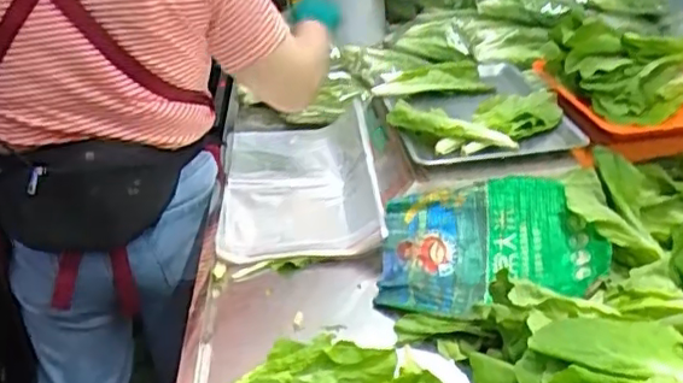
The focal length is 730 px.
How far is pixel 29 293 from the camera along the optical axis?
109.7 cm

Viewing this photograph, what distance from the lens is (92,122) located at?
973 millimetres

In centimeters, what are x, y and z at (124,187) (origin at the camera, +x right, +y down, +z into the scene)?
(-29.0, -0.6, 97.7)

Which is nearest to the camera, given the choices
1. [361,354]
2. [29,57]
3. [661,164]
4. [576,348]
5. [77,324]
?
[576,348]

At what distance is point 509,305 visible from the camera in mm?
725

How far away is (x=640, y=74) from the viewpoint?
3.328ft

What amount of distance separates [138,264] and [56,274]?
0.377 feet

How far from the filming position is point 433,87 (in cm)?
108.0

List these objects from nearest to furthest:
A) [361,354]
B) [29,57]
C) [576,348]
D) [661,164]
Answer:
[576,348] < [361,354] < [29,57] < [661,164]

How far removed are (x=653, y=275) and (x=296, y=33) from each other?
58.6 centimetres

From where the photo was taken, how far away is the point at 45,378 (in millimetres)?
1198

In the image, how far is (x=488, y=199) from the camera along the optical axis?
944mm

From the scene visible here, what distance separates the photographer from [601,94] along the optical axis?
105.2cm

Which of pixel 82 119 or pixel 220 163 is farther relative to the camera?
pixel 220 163

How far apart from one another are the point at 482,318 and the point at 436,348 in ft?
0.210

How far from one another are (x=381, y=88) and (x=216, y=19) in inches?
10.61

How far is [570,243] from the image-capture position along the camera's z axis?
2.938ft

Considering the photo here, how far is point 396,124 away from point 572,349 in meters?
0.548

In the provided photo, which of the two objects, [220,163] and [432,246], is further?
[220,163]

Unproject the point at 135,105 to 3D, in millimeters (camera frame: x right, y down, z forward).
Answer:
(-271, -113, 961)

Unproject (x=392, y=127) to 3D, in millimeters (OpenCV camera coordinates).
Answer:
(74, -93, 1048)

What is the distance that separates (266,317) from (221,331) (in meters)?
0.068
